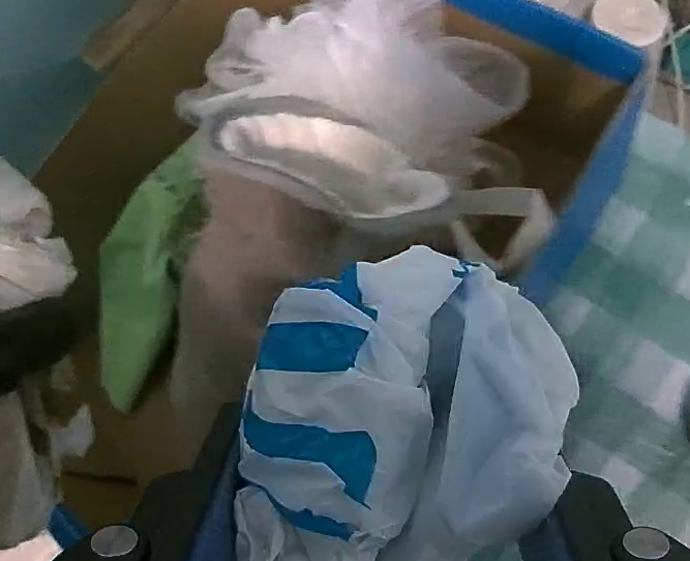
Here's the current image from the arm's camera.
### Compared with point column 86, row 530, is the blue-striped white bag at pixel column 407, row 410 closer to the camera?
Yes

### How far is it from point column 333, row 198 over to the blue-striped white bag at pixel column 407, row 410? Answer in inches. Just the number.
4.4

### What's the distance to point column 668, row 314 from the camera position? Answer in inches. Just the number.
11.8

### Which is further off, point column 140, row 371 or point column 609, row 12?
point column 609, row 12

